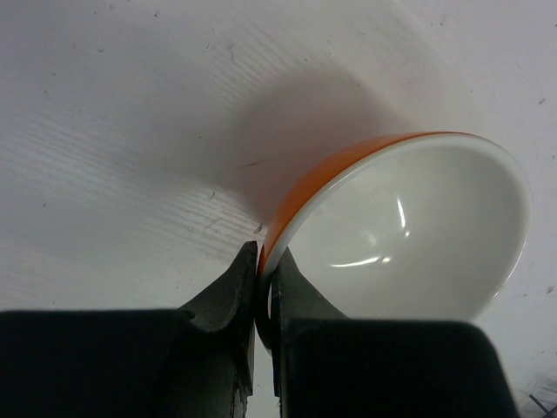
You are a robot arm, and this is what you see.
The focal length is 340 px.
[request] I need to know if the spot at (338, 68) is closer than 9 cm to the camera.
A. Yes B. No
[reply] B
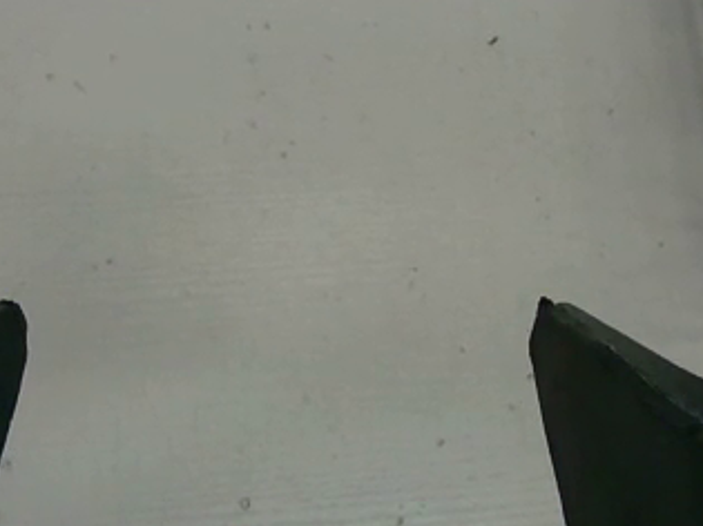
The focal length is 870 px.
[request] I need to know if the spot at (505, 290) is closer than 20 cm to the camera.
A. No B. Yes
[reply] A
